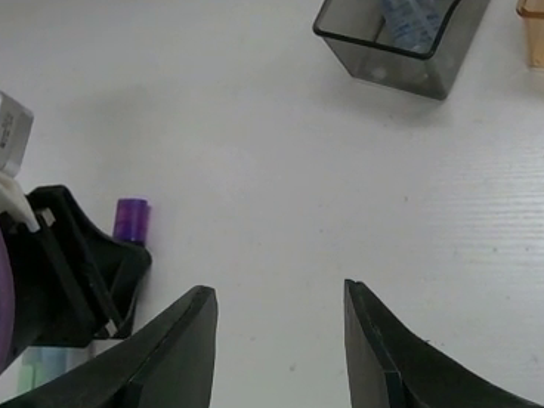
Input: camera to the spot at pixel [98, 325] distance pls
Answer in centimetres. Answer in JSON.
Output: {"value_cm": 35.3}
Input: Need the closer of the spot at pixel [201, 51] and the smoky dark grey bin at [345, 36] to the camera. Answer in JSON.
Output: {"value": "smoky dark grey bin at [345, 36]"}
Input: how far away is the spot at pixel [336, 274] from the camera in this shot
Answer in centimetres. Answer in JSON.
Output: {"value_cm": 37.4}
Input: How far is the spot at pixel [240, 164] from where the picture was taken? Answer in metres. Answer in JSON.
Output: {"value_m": 0.428}
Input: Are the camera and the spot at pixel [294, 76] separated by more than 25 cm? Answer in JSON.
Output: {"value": true}
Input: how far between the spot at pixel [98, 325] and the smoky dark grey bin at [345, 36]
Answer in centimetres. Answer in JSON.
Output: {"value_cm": 23.6}
